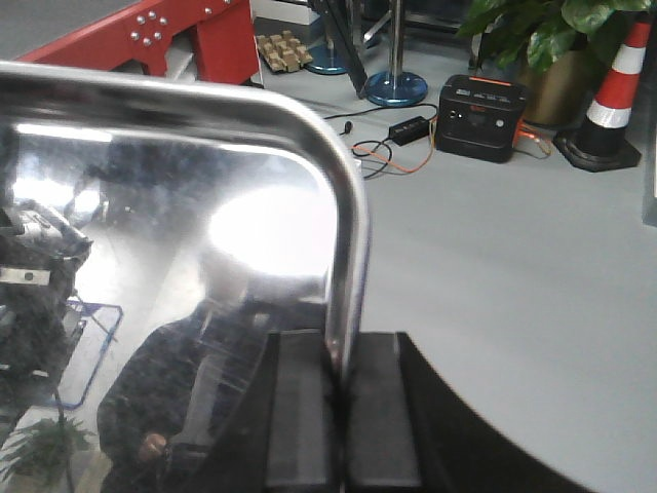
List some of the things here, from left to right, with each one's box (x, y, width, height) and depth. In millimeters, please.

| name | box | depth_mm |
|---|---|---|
| potted green plant | [0, 418, 92, 73] | 211 |
| red metal beam | [18, 0, 240, 83] | 1462 |
| black power adapter | [388, 116, 42, 30] | 2016 |
| potted green plant | [459, 0, 198, 125] | 1729 |
| orange traffic cone | [553, 13, 99, 159] | 1839 |

